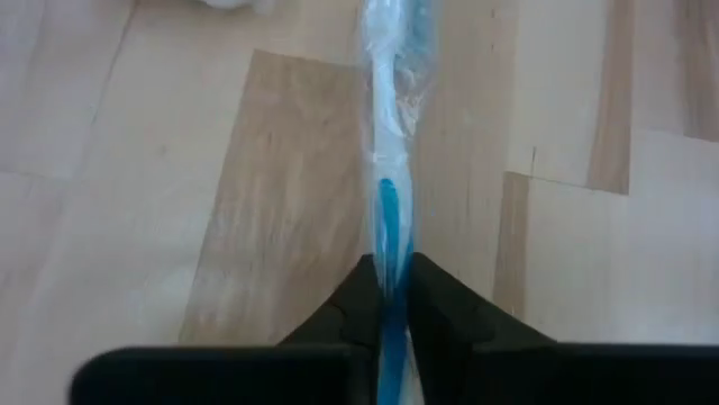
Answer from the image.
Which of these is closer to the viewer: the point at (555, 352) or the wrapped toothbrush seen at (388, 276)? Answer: point at (555, 352)
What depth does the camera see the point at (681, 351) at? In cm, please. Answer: 3.5
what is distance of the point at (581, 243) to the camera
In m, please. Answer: 0.092
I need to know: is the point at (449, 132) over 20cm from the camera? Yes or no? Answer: No
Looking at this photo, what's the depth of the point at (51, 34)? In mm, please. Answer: 93
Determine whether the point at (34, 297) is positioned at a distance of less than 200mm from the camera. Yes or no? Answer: Yes
